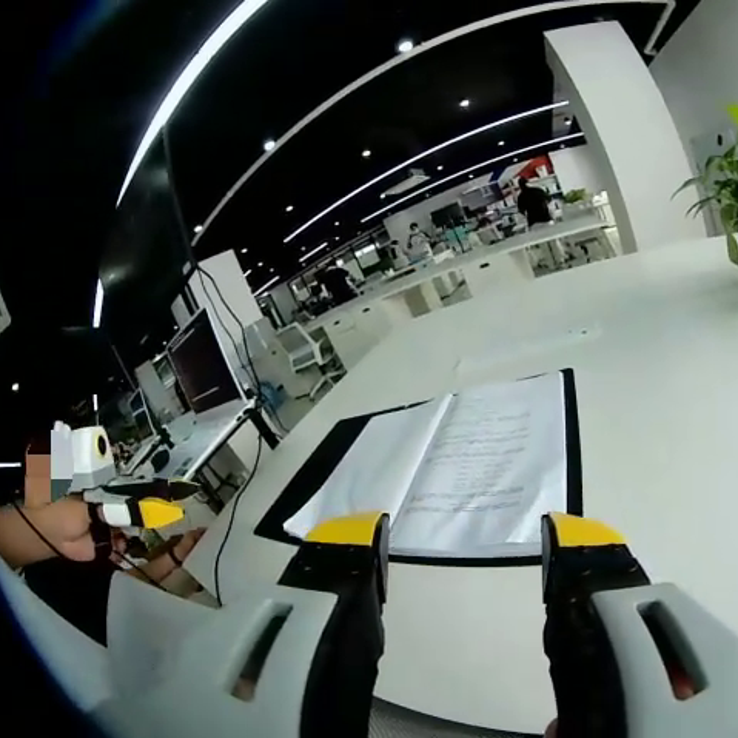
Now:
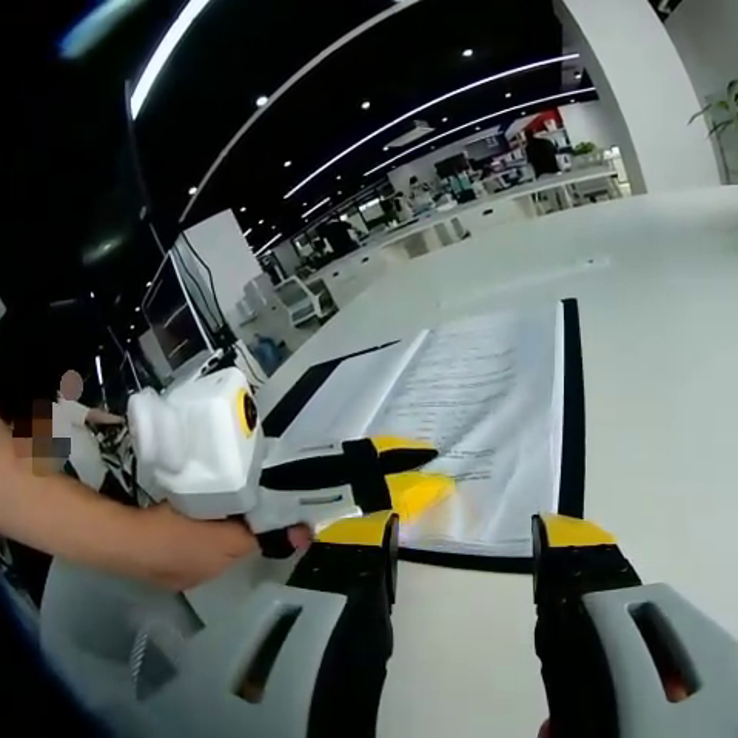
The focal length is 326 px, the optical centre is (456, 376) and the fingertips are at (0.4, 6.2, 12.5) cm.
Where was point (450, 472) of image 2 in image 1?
[489, 505]
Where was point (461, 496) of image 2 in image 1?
[495, 520]
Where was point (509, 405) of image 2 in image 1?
[528, 457]
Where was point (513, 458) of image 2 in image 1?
[536, 492]
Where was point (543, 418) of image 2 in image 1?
[553, 464]
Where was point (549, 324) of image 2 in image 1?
[553, 391]
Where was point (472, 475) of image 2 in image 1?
[505, 504]
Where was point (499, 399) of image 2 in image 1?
[520, 452]
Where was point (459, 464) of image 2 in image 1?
[496, 499]
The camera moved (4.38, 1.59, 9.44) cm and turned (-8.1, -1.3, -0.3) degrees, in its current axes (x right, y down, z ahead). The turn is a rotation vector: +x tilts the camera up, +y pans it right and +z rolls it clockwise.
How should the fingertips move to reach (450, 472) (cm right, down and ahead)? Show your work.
Same point in image 1: (489, 505)
Lens distortion: too large to triangulate
Depth ≈ 21.7 cm
Right of the camera = (x - centre x) · depth / focal length = (450 - 456) · 21.7 / 326 = -0.4 cm
Down from the camera = (y - centre y) · depth / focal length = (472 - 376) · 21.7 / 326 = 6.4 cm
From the fingertips = (right, down, depth) - fingertips = (-0.4, 6.4, 21.7) - (0.4, 6.2, 12.5) = (-0.8, 0.2, 9.2) cm
Between the fingers? no
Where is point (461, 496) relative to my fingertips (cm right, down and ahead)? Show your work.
Same point in image 1: (495, 520)
Lens distortion: too large to triangulate
Depth ≈ 19.5 cm
Right of the camera ≈ 0.3 cm
Down from the camera ≈ 7.5 cm
From the fingertips = (right, down, depth) - fingertips = (0.3, 7.5, 19.5) - (0.4, 6.2, 12.5) = (-0.1, 1.3, 7.0) cm
Between the fingers? no
